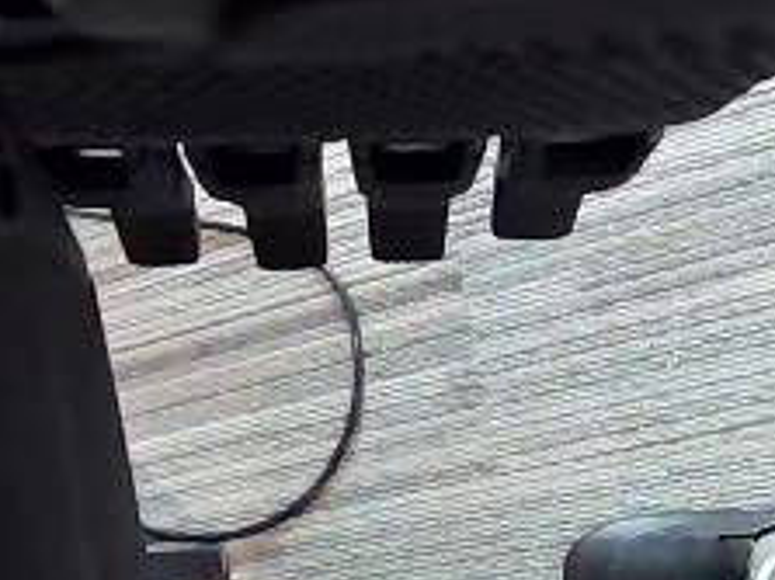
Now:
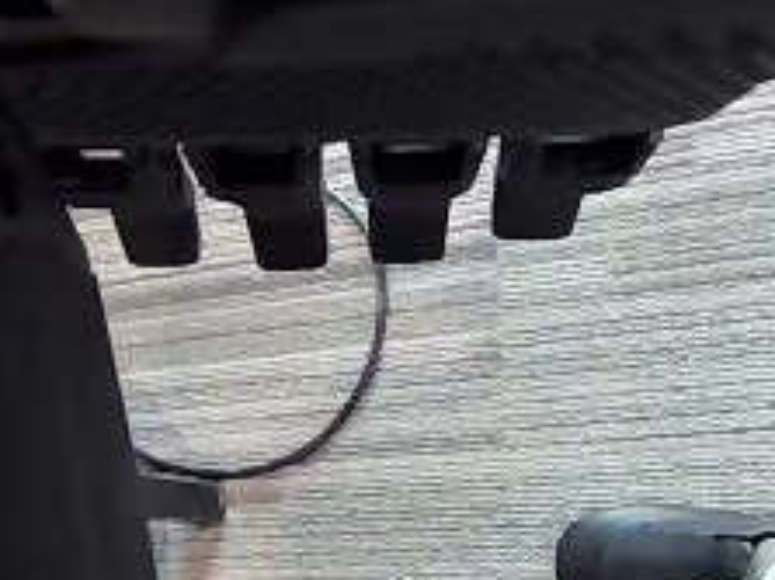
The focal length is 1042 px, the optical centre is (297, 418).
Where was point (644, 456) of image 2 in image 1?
[637, 467]
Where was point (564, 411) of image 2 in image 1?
[552, 431]
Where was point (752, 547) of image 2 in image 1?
[753, 544]
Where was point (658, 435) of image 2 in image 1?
[648, 444]
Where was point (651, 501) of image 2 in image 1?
[651, 510]
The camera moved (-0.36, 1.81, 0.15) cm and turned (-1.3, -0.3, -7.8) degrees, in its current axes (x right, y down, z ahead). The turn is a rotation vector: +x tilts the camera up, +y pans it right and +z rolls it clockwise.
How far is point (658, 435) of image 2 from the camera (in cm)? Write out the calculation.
In image 1: (648, 444)
Lens distortion: small
Corrected for the turn = (648, 444) rotated by (1.3, 0.3, 7.8) degrees = (649, 468)
Parallax in y = 468 - 435 = 33 px
Pixels from centre = 468 - 418 = 50 px
Depth = (focal length × move down - pixels from centre × move ahead) / parallax = (1042 × 1.81 - 50 × 0.15) / 33 = (1886.02 - 7.5) / 33 = 1878.52 / 33 = 56.9 cm
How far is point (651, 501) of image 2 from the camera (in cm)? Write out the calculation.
In image 1: (651, 510)
Lens distortion: small
Corrected for the turn = (651, 510) rotated by (1.3, 0.3, 7.8) degrees = (642, 534)
Parallax in y = 534 - 501 = 33 px
Pixels from centre = 534 - 418 = 116 px
Depth = (focal length × move down - pixels from centre × move ahead) / parallax = (1042 × 1.81 - 116 × 0.15) / 33 = (1886.02 - 17.4) / 33 = 1868.62 / 33 = 56.6 cm
